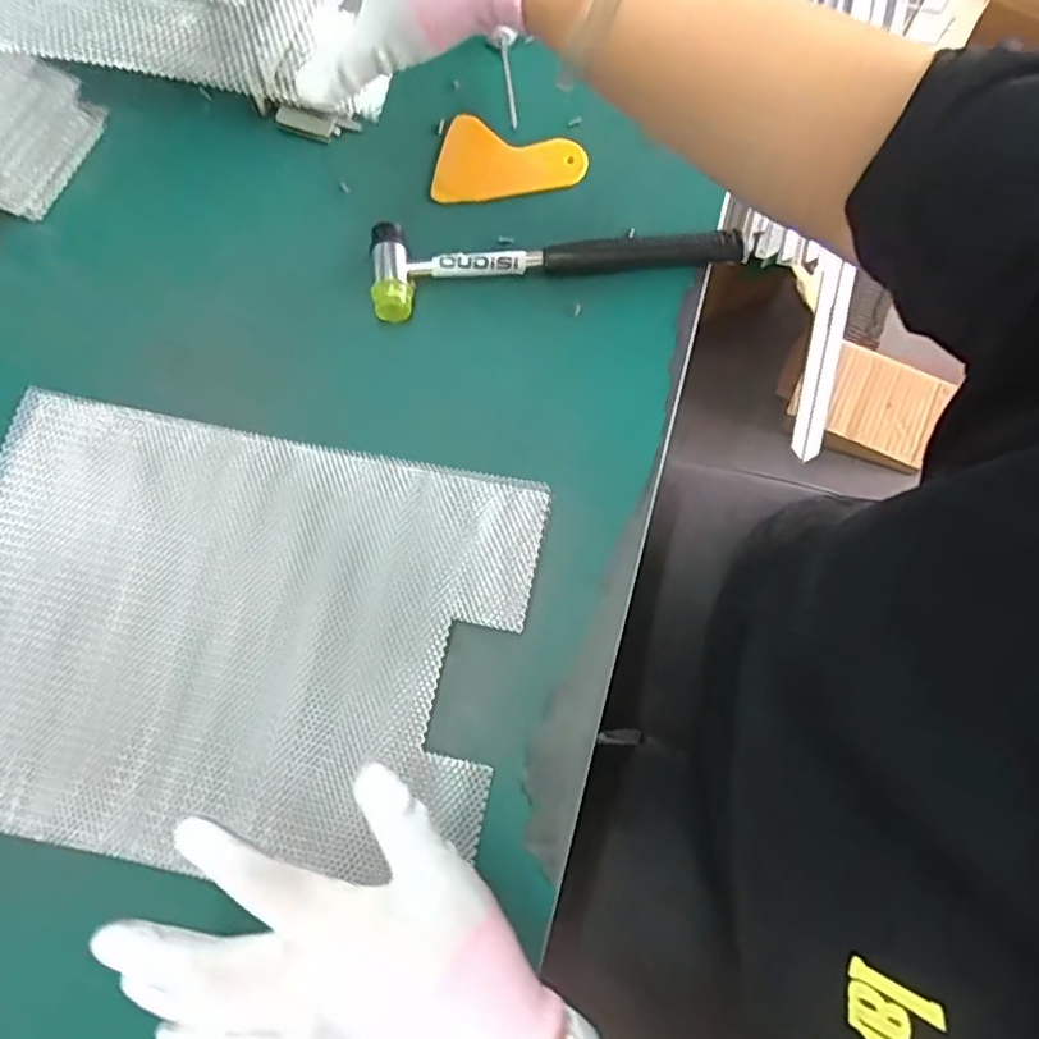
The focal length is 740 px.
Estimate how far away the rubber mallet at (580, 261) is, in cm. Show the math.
Edges: (370, 261), (743, 261)
True size: about 24.7 cm
Apparent size = 743 - 370 = 373 px
Depth = focal length * true size / apparent size = 740 * 24.7 / 373 = 49.0 cm
